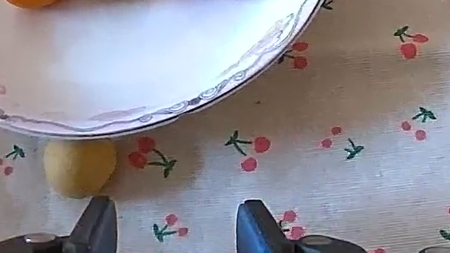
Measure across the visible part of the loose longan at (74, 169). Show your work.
Actual size ≈ 2.6 cm
Edges: (44, 169), (115, 169)
Apparent size = 115 - 44 = 71 px
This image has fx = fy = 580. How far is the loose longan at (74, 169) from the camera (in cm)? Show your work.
Depth = focal length * actual size / apparent size = 580 * 2.6 / 71 = 21.2 cm
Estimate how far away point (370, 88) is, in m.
0.21
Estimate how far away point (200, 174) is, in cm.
20.9
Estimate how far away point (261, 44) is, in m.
0.20
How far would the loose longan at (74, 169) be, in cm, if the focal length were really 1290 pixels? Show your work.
Depth = focal length * actual size / apparent size = 1290 * 2.6 / 71 = 47.2 cm
